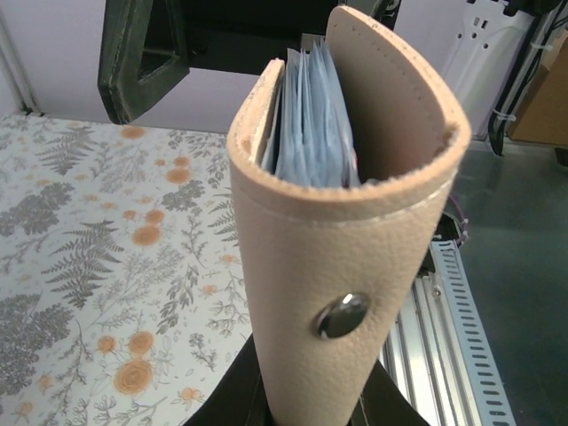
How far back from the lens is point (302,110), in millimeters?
Somewhere near 63 millimeters.
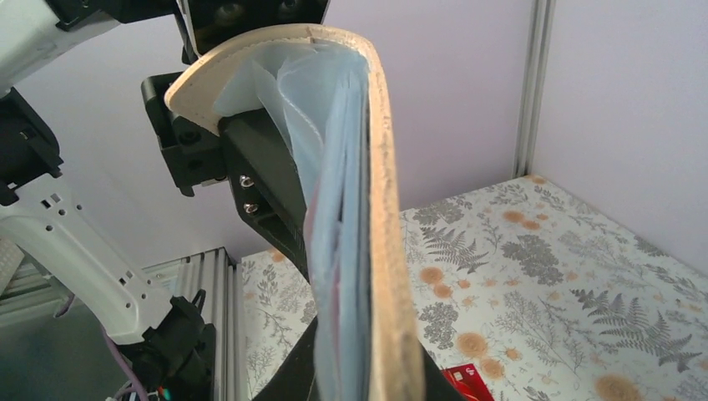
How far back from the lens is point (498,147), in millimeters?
Somewhere near 840 millimeters.
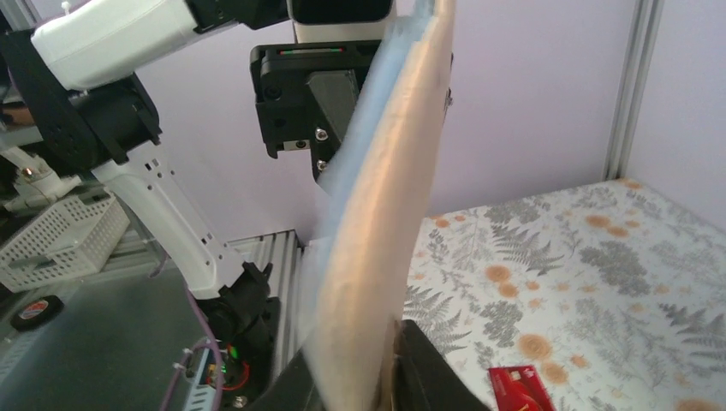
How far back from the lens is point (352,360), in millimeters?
Somewhere near 68 millimeters.
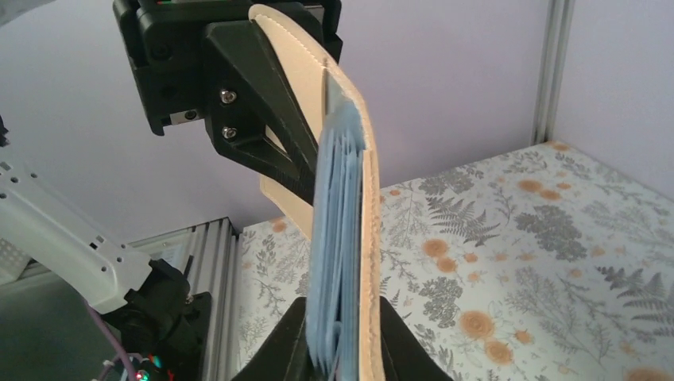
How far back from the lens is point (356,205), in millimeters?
Somewhere near 72 millimeters.
